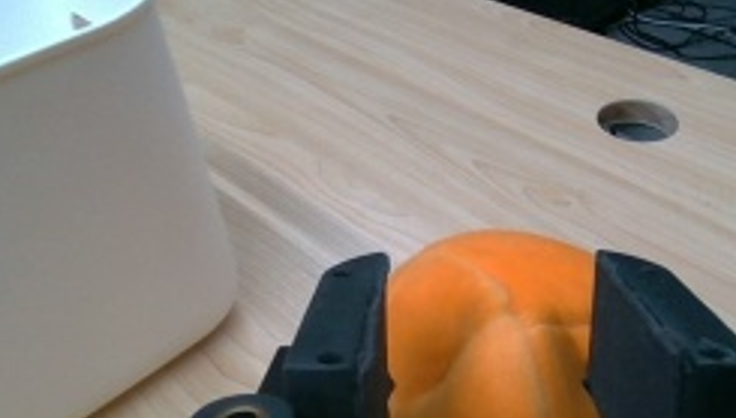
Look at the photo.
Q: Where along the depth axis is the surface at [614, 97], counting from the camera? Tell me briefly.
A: It's roughly 427 mm from the lens.
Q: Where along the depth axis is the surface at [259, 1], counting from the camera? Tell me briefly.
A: It's roughly 605 mm from the lens.
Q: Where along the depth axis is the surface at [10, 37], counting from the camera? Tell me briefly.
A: It's roughly 344 mm from the lens.
